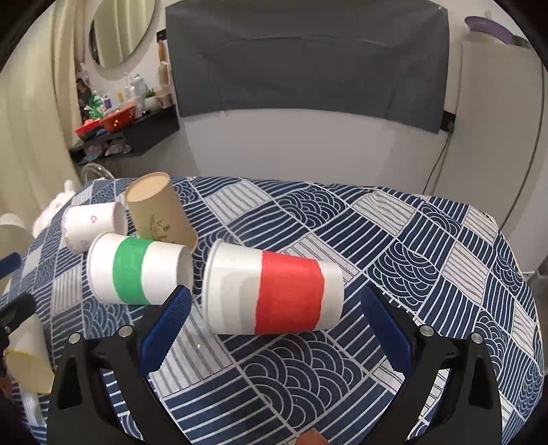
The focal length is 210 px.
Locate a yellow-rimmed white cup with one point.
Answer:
(26,359)

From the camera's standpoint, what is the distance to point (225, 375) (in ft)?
0.432

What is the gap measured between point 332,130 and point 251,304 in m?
0.808

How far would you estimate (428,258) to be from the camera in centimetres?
19.9

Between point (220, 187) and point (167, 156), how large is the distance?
92.6 cm

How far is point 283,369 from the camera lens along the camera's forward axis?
0.136 m

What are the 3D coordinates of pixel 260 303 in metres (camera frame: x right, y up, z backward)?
(-0.008, -0.046, -0.121)

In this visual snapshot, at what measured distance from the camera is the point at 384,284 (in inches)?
7.27

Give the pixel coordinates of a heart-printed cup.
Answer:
[91, 226]

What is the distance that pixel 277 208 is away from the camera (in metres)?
0.274

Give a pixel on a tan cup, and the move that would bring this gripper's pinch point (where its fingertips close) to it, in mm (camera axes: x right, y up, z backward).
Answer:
(158, 211), offset (-107, 52, -44)

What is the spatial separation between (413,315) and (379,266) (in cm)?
6.6

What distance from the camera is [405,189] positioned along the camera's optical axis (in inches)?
32.82

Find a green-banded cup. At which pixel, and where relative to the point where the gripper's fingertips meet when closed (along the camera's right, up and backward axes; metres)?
(137, 270), offset (-0.110, 0.002, -0.012)

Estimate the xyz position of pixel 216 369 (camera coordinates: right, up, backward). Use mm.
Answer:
(-44, -113, -135)

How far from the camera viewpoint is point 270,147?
0.870 meters

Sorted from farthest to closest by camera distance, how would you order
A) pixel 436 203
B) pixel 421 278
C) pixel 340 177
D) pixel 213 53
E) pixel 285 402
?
pixel 340 177 > pixel 213 53 > pixel 436 203 > pixel 421 278 > pixel 285 402

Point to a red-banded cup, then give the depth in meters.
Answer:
[274,294], 0.124 meters

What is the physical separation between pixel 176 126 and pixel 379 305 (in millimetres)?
1067

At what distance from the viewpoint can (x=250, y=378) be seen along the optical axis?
0.130m

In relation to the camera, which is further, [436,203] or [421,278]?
[436,203]

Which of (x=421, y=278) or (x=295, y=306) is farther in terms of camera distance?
(x=421, y=278)
